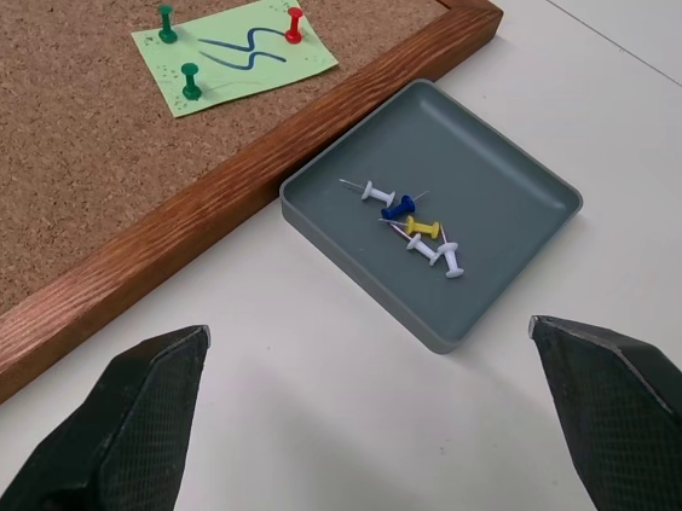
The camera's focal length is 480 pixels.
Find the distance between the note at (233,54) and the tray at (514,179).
~134 mm
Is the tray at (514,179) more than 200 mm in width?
no
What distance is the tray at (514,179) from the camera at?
~204 mm
